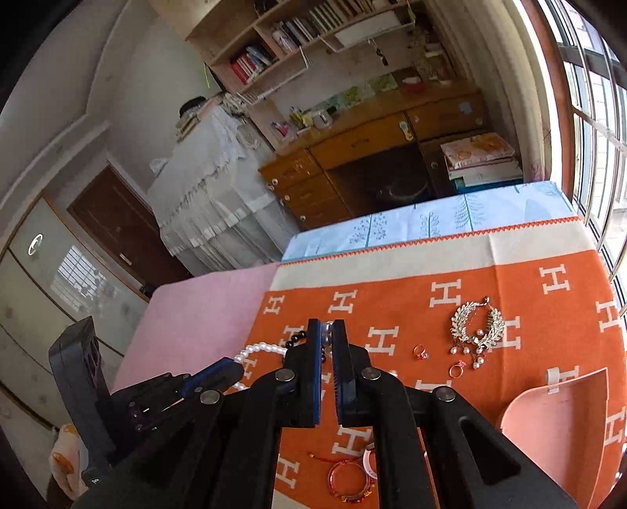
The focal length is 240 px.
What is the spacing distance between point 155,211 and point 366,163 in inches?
78.64

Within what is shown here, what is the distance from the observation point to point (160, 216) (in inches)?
72.89

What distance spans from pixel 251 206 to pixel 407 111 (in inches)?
39.14

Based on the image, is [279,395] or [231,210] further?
[231,210]

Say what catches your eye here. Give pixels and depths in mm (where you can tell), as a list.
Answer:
- pale blue sheet [451, 223]: 390 mm
- bangle [349, 484]
- brooch [476, 325]: 262 mm
- tray [557, 427]
- pearl strand [325, 336]

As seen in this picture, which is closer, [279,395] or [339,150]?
[279,395]

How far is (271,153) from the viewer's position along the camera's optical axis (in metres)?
1.389

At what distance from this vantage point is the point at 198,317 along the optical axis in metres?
0.975

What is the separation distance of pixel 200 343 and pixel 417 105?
1279 mm

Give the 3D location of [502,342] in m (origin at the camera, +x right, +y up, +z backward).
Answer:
(0.221, -0.090, -0.227)

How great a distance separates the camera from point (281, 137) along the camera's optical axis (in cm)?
137.7

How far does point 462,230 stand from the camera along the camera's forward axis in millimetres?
365

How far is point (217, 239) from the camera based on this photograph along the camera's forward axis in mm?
1651

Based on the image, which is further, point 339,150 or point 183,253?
point 183,253

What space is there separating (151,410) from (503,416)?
353 millimetres

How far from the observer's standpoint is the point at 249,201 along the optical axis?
133.1cm

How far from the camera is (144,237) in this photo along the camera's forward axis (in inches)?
95.91

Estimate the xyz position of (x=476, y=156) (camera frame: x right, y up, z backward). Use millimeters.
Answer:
(495, 369, -604)
